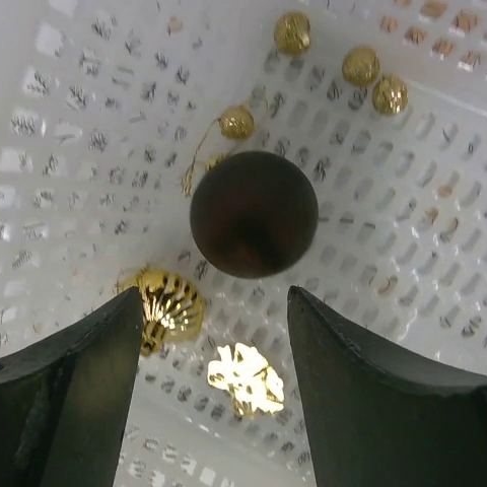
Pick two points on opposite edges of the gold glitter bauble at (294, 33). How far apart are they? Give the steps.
Actual size ≈ 1.3 cm
Edge pixels: (274, 33), (309, 33)
Size in the image = 309 - 274 = 35 px
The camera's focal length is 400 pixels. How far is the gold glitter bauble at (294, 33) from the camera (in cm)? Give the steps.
Depth = focal length · actual size / size in the image = 400 · 1.3 / 35 = 14.9 cm
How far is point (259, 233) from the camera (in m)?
0.144
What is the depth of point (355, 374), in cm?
7.6
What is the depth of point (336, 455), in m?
0.089
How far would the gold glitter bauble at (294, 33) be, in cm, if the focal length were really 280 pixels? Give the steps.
Depth = focal length · actual size / size in the image = 280 · 1.3 / 35 = 10.4 cm
